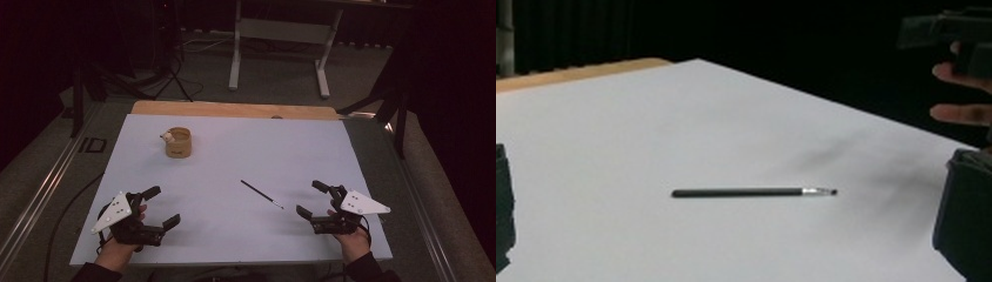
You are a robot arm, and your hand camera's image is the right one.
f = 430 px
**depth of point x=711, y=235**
Approximately 30.3 cm.

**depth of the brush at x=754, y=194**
Approximately 36.7 cm.

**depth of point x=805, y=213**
Approximately 35.8 cm.

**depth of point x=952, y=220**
Approximately 9.3 cm.

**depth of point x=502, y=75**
Approximately 171.5 cm.

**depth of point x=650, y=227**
Approximately 29.4 cm.

